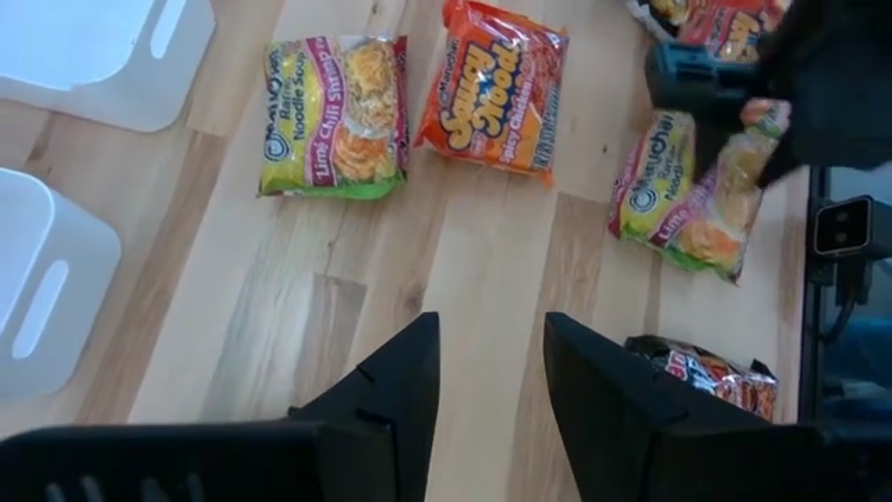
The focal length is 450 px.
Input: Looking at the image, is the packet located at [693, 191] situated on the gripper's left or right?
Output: right
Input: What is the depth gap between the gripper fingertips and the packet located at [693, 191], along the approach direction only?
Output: approx. 23.9 centimeters
